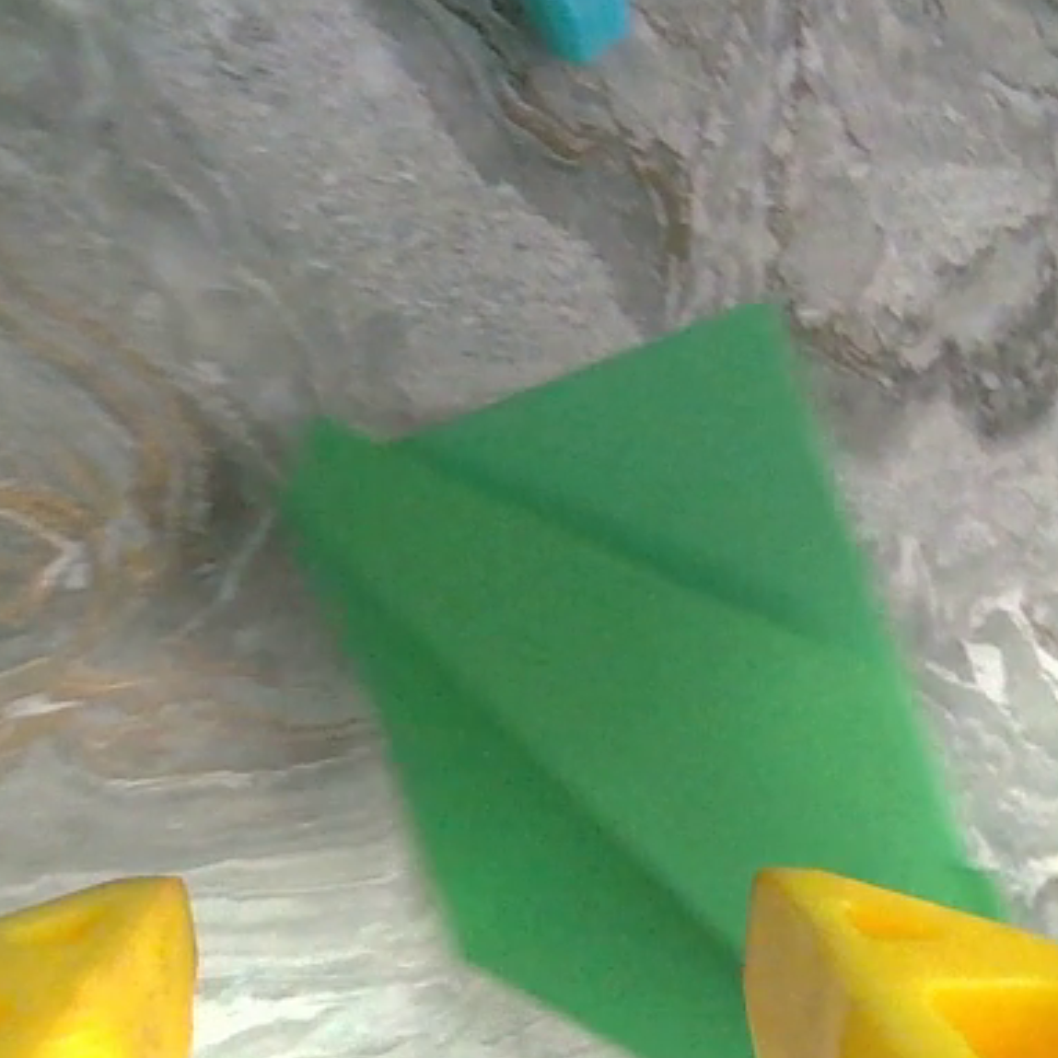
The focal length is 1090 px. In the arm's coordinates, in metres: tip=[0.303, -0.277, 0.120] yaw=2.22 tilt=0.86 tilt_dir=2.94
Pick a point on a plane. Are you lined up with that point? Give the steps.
Plane: pixel (631, 664)
Going straight down, the gripper lands at: (30, 784)
Gap right in the image ≈ 0.068 m
Gap up in the image ≈ 0.020 m
Image right, in the arm's axes = (cos(yaw), sin(yaw)) = (cos(2.22), sin(2.22)) = (-0.605, 0.797)
Image up, in the arm's axes = (-sin(yaw), cos(yaw)) = (-0.797, -0.605)
Move = gap right × image right + gap up × image up = 0.068 × (-0.605, 0.797) + 0.020 × (-0.797, -0.605) = (-0.057, 0.042) m
Target = tip + move = (0.303, -0.277) + (-0.057, 0.042) = (0.246, -0.235) m
Length of the move = √((-0.057)² + 0.042²) = 0.071 m
Lined up (within 0.02 m)? 0.071 ≥ 0.02, so no
